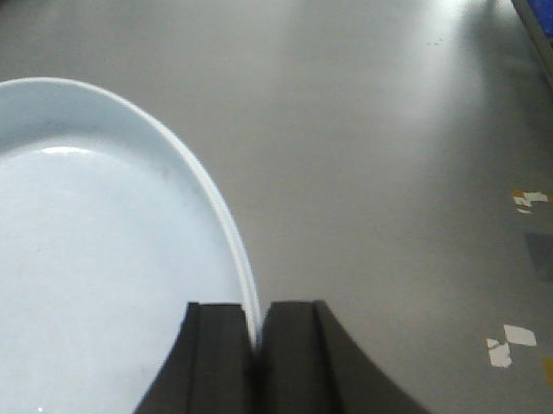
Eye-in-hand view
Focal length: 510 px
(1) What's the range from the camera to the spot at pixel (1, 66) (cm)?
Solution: 203.8 cm.
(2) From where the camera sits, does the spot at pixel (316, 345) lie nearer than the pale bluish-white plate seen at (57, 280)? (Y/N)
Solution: Y.
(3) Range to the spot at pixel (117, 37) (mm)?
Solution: 2252 mm.
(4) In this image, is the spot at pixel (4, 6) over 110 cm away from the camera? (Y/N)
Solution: Y.
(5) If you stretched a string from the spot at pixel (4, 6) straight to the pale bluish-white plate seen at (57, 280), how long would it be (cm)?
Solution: My estimate is 276.0 cm.
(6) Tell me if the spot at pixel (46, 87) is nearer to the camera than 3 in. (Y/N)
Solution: N.
